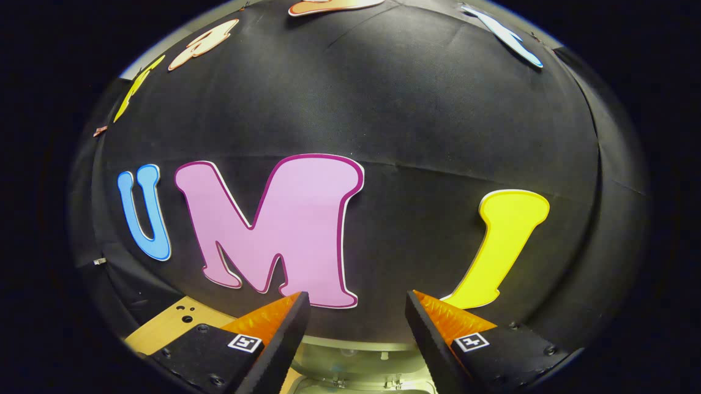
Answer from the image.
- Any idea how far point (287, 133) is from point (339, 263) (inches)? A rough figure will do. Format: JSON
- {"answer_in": 9}
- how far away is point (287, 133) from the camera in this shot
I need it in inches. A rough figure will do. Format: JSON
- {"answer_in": 9}
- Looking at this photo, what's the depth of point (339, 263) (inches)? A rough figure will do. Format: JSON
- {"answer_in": 11}
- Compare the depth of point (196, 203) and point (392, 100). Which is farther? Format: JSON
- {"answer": "point (196, 203)"}
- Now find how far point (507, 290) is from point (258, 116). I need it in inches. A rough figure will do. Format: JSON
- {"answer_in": 23}
